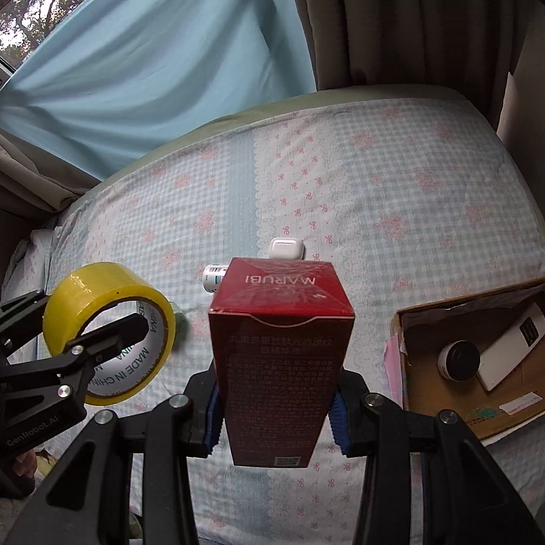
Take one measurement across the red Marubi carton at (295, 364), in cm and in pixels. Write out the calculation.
True span ≈ 4.0 cm
Edges: (213, 358), (341, 368)
Span in pixels = √((341 − 213)² + (368 − 358)²) = 128 px
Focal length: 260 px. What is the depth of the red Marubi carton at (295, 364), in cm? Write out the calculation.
Depth = focal length × true span ÷ span in pixels = 260 × 4.0 ÷ 128 = 8.1 cm
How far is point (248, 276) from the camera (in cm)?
8.6
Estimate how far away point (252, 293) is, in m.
0.077
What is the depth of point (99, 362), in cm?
10.9
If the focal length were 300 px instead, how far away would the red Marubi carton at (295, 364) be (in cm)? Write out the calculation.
Depth = focal length × true span ÷ span in pixels = 300 × 4.0 ÷ 128 = 9.4 cm
